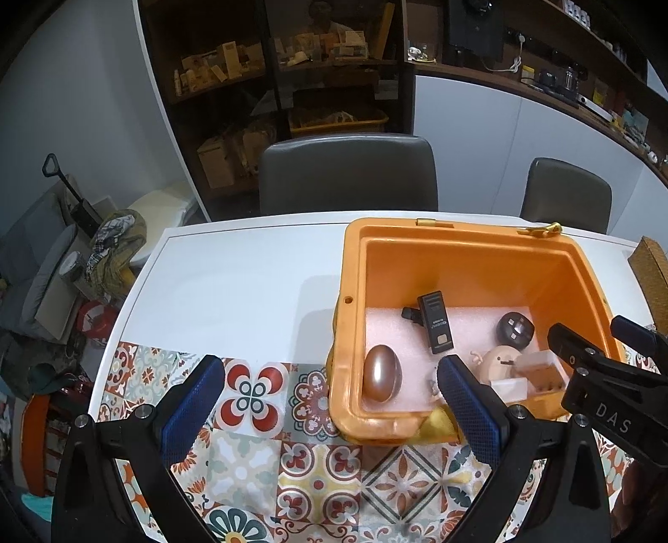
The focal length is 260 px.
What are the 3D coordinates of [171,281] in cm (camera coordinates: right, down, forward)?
(-30.7, 1.5, 42.1)

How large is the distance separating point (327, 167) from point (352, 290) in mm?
383

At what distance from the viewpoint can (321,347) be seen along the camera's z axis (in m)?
0.32

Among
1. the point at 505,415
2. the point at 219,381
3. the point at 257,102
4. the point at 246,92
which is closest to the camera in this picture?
the point at 505,415

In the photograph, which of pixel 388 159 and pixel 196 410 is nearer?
pixel 196 410

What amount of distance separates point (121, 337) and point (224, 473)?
0.31 meters

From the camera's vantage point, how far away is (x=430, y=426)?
0.12m

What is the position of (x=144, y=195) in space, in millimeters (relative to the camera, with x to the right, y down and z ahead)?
(-1176, -491, 1252)

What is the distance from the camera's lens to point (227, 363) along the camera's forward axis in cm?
31.3

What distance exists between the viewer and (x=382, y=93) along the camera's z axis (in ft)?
3.49

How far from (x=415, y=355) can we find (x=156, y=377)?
0.37 metres

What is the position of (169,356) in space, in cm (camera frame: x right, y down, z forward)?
(-25.0, 12.6, 32.1)

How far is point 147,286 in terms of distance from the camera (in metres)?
0.42

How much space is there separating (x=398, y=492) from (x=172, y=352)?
36.1cm

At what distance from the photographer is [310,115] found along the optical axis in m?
0.91

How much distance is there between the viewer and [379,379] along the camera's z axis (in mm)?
236

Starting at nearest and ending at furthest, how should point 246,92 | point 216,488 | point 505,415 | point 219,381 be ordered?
1. point 505,415
2. point 219,381
3. point 216,488
4. point 246,92

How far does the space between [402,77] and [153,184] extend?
4.700ft

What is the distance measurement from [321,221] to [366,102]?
2.772 feet

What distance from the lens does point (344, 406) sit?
142mm

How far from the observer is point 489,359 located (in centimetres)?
23.9

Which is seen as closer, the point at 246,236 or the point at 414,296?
the point at 414,296

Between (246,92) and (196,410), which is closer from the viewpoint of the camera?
(196,410)
